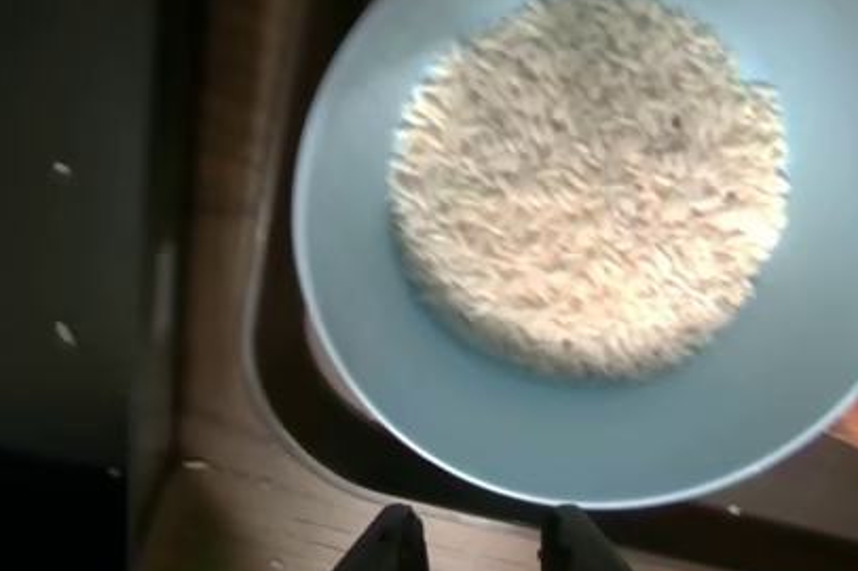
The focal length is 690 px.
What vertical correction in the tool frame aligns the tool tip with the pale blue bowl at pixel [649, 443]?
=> Down 3 cm.
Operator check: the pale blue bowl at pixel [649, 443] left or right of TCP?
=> Right.
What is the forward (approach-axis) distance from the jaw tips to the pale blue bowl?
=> 6 cm.
